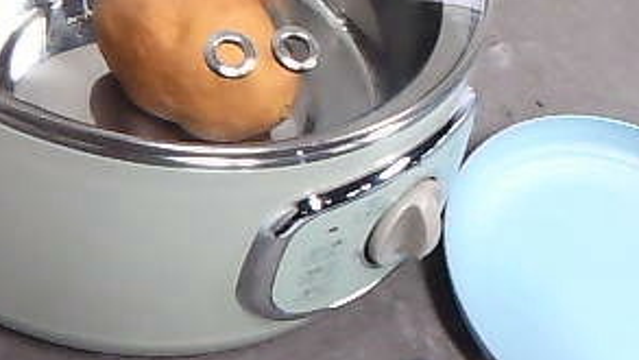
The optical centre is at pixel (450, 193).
Report the vector from the camera to the knob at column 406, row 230 as three numbers in m, with axes x forward, y left, z up. Answer: [0.370, 0.016, -0.014]
